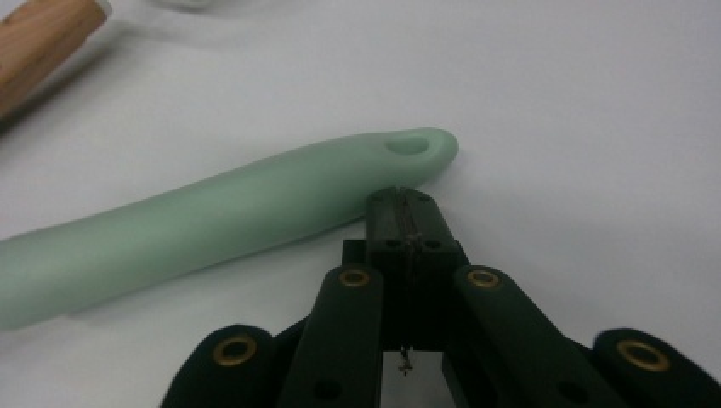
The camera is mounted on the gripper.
Need the closer of the whisk at (211, 215) and the surface at (201, 359) to the camera.
Options: the whisk at (211, 215) | the surface at (201, 359)
the surface at (201, 359)
The surface at (308, 19) farther than the surface at (109, 376) by?
Options: 2.6 inches | 4.8 inches | 9.0 inches
2.6 inches
distance from the surface at (303, 172) to the whisk at (211, 215)?
Options: 1.1 inches | 2.2 inches
1.1 inches
Distance from the surface at (308, 19) to the surface at (109, 376)?
Options: 2.8 inches | 6.0 inches
6.0 inches
Is the surface at (303, 172) out past 2.4 inches from the camera?
Options: No | Yes
Yes
